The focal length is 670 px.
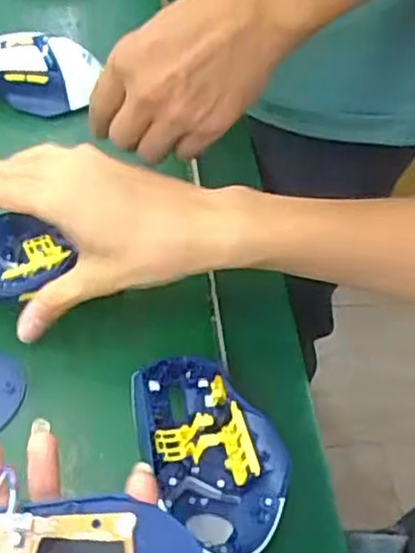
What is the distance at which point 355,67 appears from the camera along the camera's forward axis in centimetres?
45.3

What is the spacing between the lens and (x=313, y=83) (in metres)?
0.472

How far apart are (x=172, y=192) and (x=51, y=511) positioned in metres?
0.181

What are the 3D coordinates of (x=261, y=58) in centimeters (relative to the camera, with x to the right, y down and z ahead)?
(3.1, -12.5, 38.6)

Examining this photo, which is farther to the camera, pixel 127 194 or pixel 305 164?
pixel 305 164

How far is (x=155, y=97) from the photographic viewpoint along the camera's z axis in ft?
1.285

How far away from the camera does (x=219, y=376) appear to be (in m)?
0.407

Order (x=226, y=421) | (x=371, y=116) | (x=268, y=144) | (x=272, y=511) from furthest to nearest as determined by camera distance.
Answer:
(x=268, y=144) > (x=371, y=116) > (x=226, y=421) > (x=272, y=511)

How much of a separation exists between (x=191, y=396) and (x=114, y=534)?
0.148 metres

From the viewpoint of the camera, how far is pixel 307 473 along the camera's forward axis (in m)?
0.403

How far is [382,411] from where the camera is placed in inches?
50.15

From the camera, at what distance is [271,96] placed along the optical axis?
49.9 centimetres

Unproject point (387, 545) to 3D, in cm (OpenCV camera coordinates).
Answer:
(11.1, 16.7, 42.3)

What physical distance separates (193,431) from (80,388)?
81 millimetres

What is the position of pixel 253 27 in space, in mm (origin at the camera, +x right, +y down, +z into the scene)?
(25, -138, 375)

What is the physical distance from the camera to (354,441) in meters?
1.279

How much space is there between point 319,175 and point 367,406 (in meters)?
0.800

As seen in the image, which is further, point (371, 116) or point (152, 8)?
point (152, 8)

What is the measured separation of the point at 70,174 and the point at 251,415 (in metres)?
0.169

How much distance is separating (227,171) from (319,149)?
78mm

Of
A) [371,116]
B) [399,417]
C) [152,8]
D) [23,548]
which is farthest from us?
[399,417]

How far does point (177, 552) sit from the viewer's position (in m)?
0.269

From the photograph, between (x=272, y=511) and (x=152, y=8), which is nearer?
(x=272, y=511)
